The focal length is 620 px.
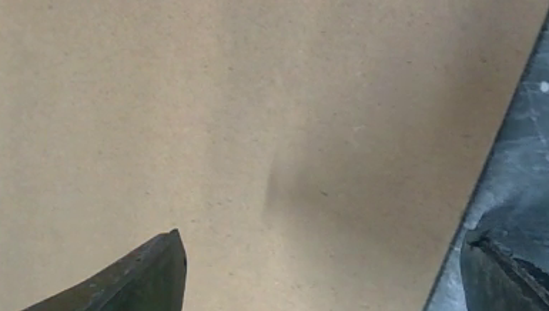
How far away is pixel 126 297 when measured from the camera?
0.11m

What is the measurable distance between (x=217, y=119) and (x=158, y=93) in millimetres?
23

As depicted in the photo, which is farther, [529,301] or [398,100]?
[398,100]

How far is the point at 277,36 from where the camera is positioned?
0.546 feet

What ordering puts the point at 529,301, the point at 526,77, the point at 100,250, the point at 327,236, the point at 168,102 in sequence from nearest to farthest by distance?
the point at 529,301, the point at 526,77, the point at 327,236, the point at 168,102, the point at 100,250

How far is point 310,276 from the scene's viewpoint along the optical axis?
0.18 m

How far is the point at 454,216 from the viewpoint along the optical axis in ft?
0.49

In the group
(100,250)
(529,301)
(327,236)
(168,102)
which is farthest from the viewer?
(100,250)

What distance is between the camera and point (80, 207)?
9.01 inches

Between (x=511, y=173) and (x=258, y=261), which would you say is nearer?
(x=511, y=173)

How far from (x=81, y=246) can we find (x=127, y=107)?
62 millimetres

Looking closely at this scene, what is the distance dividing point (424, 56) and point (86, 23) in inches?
4.50

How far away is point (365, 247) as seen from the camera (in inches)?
6.54

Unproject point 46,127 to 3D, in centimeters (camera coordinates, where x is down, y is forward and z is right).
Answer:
(-1.0, 22.8, -8.1)

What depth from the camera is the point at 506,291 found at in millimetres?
109

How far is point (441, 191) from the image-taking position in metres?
0.15

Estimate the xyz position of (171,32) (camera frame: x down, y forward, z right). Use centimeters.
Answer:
(-3.6, 18.6, -3.0)

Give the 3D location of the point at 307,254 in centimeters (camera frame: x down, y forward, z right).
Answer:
(2.9, 17.7, 1.0)

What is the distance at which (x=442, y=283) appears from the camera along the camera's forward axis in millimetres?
155

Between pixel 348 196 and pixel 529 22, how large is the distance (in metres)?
0.06

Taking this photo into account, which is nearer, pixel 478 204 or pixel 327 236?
pixel 478 204

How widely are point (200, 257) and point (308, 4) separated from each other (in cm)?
8.9

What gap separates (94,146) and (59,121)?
1.8 centimetres
